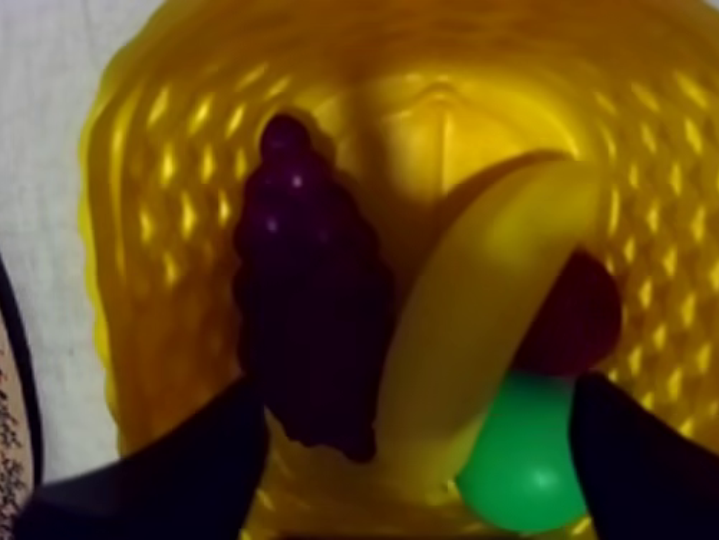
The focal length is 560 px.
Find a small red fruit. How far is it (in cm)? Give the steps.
Position in the image: (583, 316)
Endpoints: (552, 375), (607, 272)
Size in the image = sqrt((607 - 552)**2 + (375 - 272)**2) = 117 px
Actual size ~ 4.2 cm
Depth = focal length * actual size / size in the image = 560 * 4.2 / 117 = 20.1 cm
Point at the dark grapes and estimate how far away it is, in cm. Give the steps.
Position in the image: (310, 309)
Endpoints: (234, 287), (393, 291)
Size in the image = sqrt((393 - 234)**2 + (291 - 287)**2) = 159 px
Actual size ~ 5.1 cm
Depth = focal length * actual size / size in the image = 560 * 5.1 / 159 = 18.0 cm
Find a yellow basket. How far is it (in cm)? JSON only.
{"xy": [158, 157], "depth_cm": 12.1}
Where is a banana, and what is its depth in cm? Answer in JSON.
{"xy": [467, 338], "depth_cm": 17.0}
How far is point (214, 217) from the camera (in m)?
0.155
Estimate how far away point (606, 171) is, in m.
0.208
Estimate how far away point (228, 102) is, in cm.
14.5
